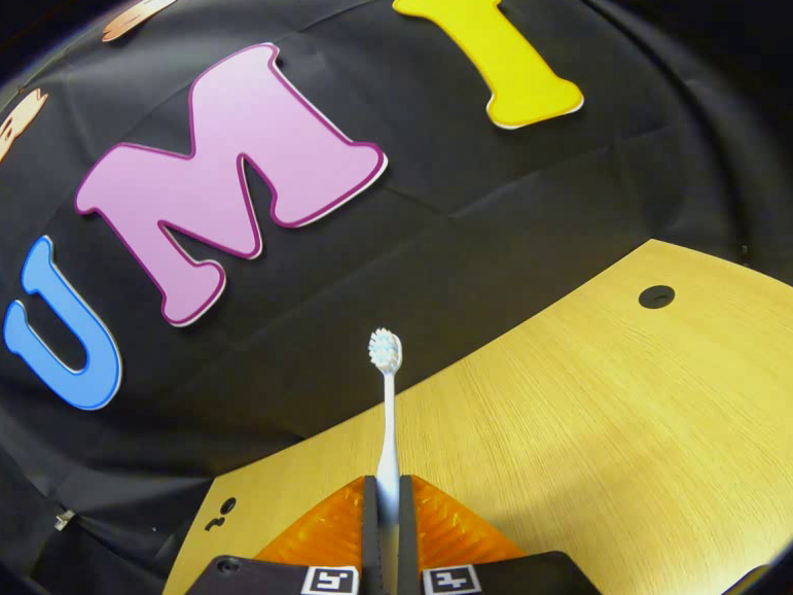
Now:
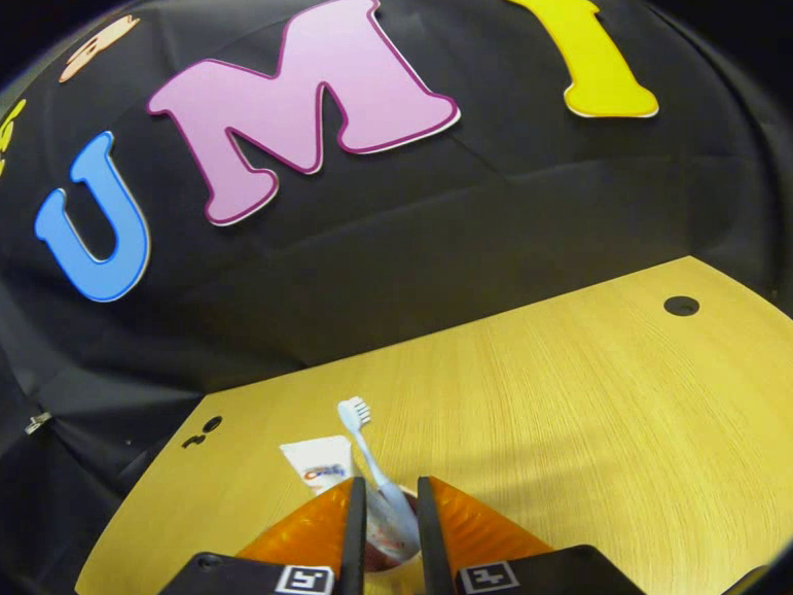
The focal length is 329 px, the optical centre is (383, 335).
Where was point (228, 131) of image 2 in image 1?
[161, 224]
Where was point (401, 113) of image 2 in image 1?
[328, 173]
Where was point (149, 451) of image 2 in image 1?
[176, 535]
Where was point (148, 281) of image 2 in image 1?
[127, 387]
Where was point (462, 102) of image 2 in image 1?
[386, 145]
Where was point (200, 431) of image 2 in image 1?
[218, 514]
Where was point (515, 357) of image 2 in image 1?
[504, 393]
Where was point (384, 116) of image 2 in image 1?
[311, 181]
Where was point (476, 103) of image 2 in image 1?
[400, 142]
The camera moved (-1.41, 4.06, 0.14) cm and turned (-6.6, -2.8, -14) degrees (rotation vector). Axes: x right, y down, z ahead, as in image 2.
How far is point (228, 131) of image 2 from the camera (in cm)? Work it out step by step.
Same point in image 1: (161, 224)
Lens distortion: too large to triangulate
Depth ~ 30.7 cm
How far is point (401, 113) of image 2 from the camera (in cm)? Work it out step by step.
Same point in image 1: (328, 173)
Lens distortion: too large to triangulate
Depth ~ 29.6 cm
